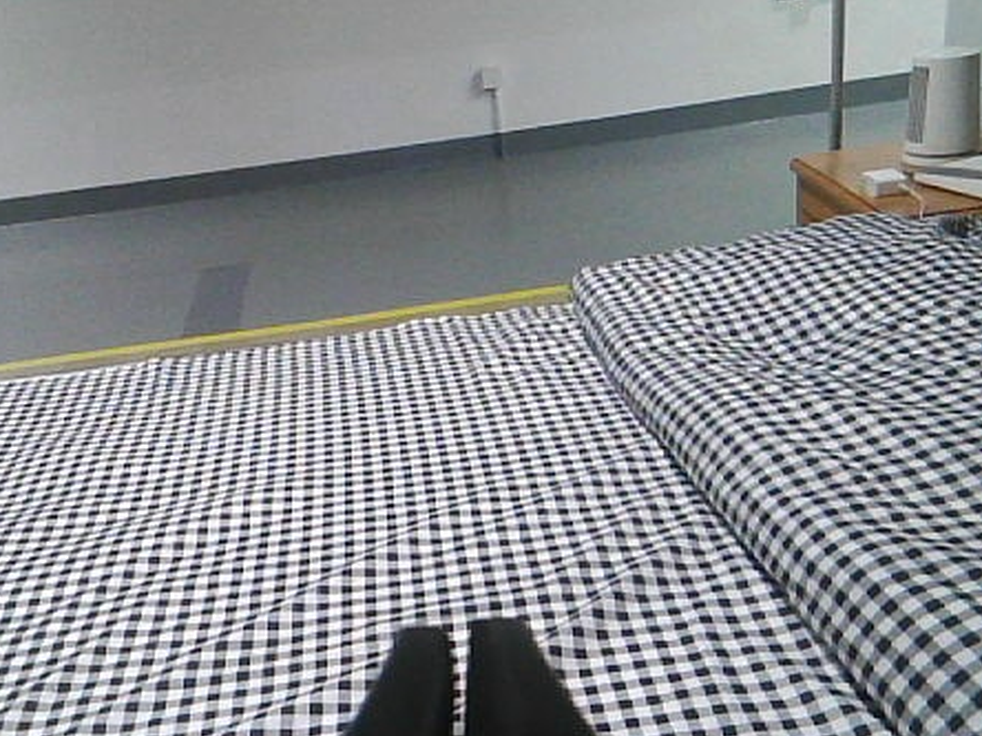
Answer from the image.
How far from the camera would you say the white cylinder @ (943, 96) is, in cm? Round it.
191 centimeters.

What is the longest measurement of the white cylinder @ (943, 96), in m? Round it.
0.18 meters.

